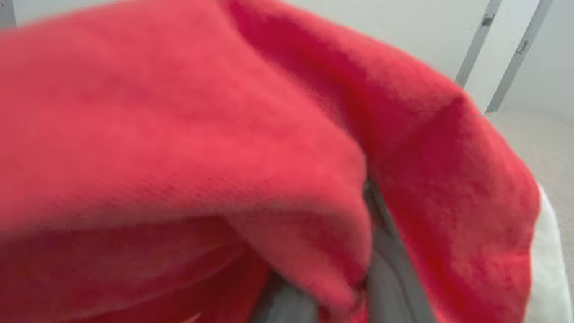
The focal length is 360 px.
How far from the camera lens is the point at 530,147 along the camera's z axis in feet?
1.646

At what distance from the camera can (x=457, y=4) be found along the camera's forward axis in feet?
2.718

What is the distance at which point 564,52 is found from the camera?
780mm

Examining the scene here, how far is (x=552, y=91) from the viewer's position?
824mm

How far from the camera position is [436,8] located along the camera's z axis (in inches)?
31.20

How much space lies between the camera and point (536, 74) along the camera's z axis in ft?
2.807

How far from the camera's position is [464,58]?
3.199 feet

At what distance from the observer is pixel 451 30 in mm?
869

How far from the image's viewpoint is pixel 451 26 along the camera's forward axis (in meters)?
0.861
